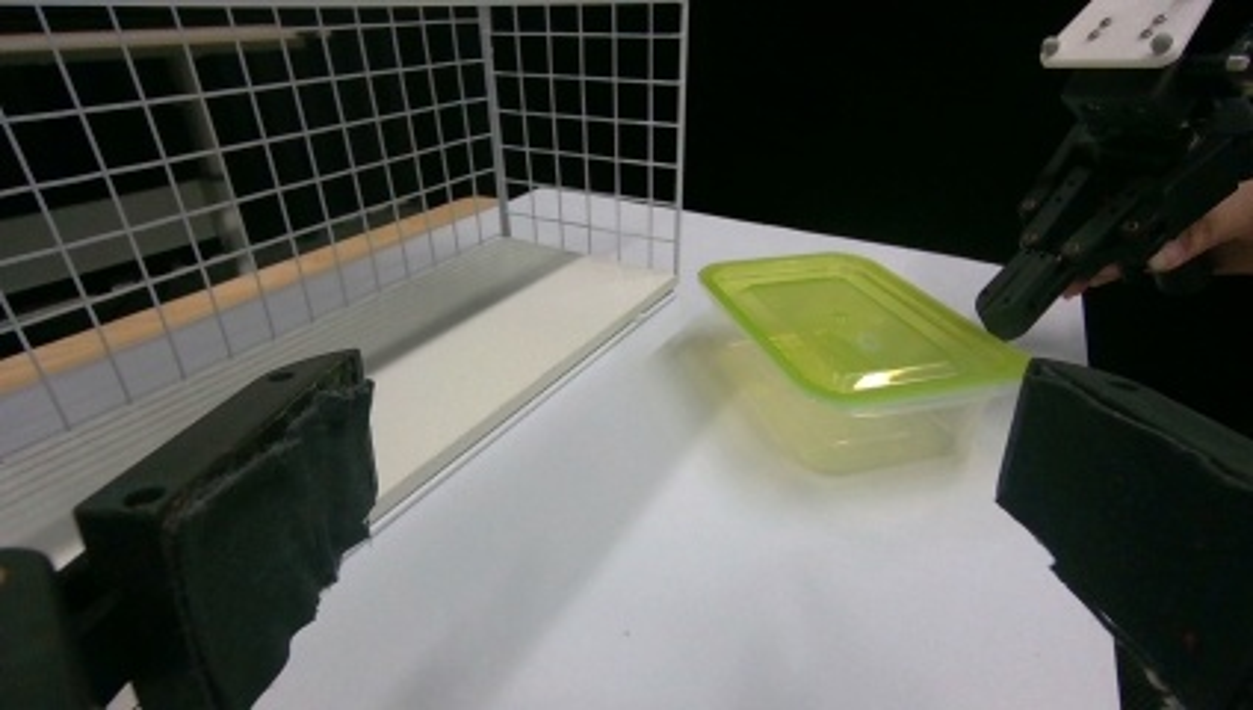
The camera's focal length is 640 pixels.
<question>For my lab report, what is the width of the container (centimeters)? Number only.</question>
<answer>15.9</answer>
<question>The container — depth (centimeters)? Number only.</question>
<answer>27.0</answer>
